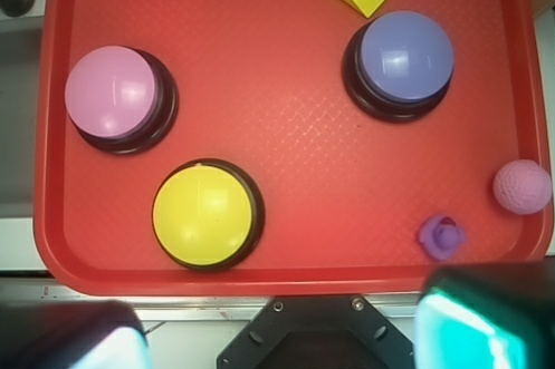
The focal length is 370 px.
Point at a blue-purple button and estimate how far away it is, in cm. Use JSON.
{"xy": [399, 59], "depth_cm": 26.7}
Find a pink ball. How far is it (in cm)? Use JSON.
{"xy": [523, 187], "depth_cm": 26.1}
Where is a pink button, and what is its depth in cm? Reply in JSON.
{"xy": [114, 93], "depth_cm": 26.8}
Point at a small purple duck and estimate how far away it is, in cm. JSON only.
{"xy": [441, 235], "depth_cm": 27.7}
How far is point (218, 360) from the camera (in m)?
0.269
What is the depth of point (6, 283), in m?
0.291
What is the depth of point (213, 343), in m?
0.288
